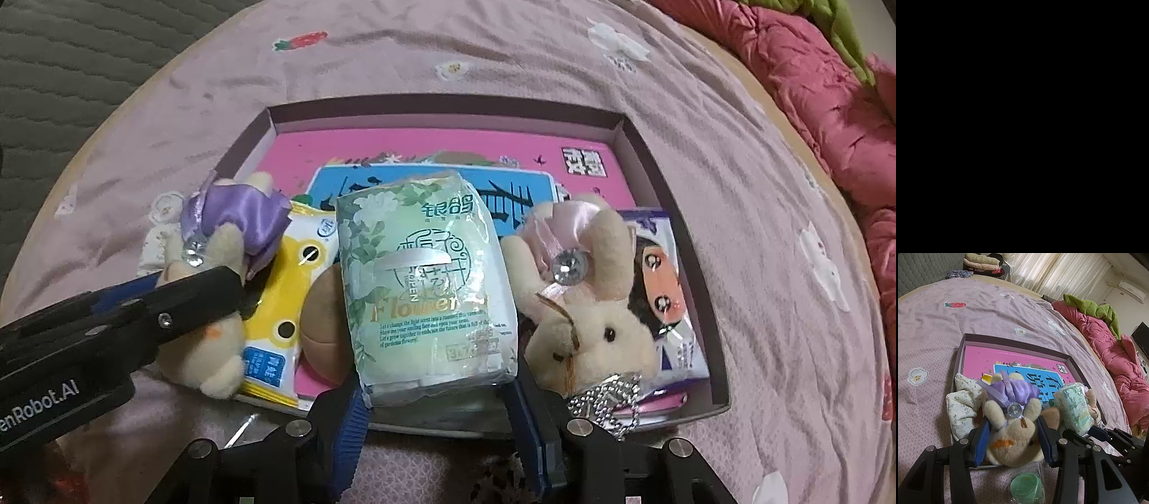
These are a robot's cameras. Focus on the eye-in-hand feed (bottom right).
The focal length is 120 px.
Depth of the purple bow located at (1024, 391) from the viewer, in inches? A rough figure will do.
5 inches

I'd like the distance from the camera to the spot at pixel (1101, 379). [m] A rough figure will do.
0.45 metres

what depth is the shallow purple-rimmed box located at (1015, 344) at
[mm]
263 millimetres

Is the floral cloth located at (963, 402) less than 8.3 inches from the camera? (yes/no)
Yes

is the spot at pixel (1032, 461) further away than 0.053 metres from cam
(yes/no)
Yes

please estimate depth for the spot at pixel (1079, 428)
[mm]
141 millimetres

